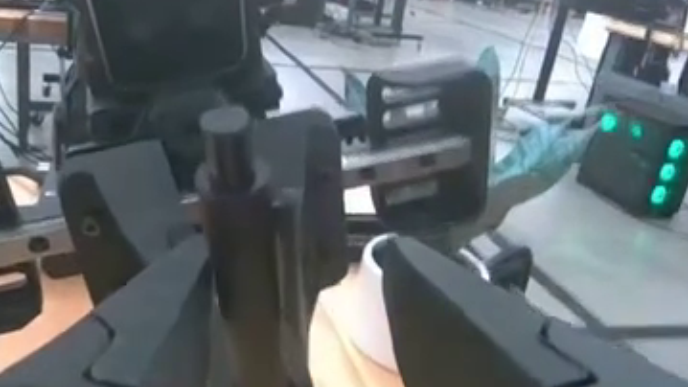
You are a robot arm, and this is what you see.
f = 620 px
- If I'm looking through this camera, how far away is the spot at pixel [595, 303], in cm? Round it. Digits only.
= 245
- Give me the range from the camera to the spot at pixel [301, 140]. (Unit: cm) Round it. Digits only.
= 17
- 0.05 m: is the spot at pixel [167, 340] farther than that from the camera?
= Yes
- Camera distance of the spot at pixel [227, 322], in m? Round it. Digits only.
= 0.11
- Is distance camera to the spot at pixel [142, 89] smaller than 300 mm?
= Yes
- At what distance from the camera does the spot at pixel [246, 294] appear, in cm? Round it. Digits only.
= 10
